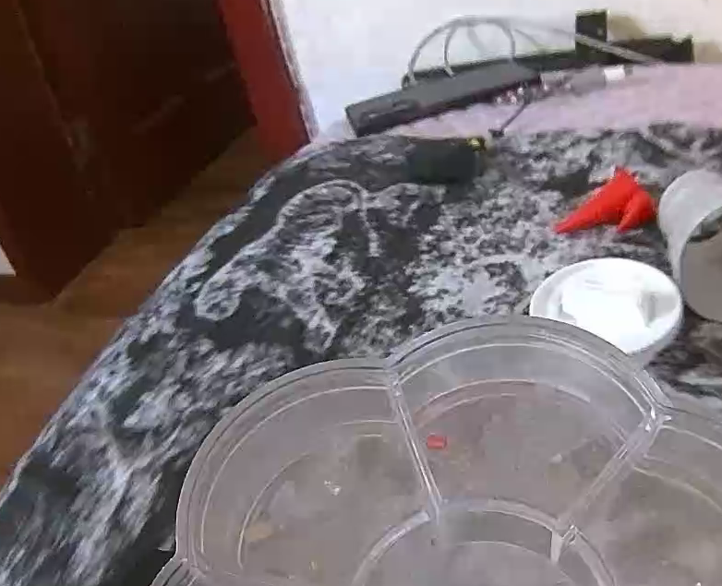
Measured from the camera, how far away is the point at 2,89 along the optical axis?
1.348 metres

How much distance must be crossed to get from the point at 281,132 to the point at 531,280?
0.607 meters

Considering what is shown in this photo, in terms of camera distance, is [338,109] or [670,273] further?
[338,109]

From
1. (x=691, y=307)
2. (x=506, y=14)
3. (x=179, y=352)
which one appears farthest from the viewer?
(x=506, y=14)

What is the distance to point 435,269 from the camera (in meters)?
0.324

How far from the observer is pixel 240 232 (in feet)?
1.356

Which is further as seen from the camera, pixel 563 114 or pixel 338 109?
pixel 338 109

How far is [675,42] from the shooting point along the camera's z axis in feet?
1.576

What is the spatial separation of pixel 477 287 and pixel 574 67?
11.18 inches

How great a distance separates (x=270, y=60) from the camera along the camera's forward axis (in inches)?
30.19

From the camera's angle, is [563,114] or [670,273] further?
[563,114]

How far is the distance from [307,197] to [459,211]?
11.0 centimetres

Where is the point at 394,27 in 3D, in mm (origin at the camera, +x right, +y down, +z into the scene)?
(29, -306, 680)

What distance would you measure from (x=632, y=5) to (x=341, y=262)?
0.432 m

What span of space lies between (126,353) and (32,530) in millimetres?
118

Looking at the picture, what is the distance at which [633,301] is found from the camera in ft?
0.849

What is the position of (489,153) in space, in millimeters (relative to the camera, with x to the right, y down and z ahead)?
(83, -93, 402)

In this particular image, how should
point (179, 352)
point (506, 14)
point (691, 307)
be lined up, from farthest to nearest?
point (506, 14) > point (179, 352) > point (691, 307)

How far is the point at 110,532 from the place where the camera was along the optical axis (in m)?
0.262

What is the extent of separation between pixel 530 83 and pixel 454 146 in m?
0.120

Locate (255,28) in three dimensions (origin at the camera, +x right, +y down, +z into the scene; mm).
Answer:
(-144, -335, 746)

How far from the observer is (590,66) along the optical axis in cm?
47.8

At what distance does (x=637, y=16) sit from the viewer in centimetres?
54.8
